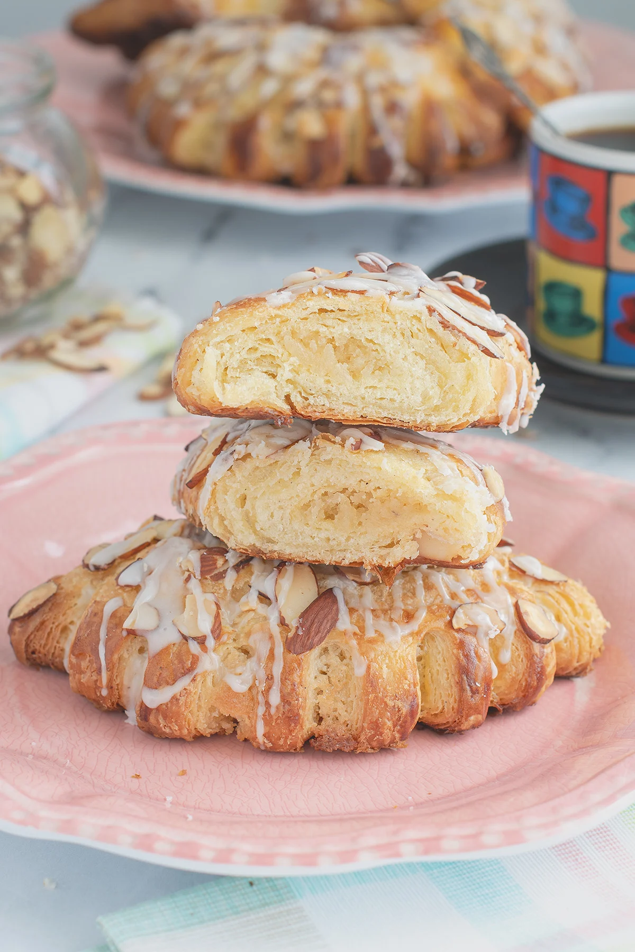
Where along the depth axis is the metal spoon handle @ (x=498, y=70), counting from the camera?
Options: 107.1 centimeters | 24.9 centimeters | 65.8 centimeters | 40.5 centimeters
65.8 centimeters
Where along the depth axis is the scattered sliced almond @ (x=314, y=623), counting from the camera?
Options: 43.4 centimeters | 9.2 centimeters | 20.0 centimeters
43.4 centimeters
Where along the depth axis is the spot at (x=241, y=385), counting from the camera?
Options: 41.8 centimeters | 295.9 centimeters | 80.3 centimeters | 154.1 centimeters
41.8 centimeters
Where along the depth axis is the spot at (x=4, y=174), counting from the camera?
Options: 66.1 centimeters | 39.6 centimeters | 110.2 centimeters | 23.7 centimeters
66.1 centimeters
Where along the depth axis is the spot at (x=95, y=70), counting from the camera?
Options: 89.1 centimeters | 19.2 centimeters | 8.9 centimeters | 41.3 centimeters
89.1 centimeters
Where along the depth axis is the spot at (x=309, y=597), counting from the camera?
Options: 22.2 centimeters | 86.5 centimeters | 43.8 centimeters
43.8 centimeters
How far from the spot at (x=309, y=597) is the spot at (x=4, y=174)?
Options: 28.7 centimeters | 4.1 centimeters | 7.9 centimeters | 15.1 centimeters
28.7 centimeters
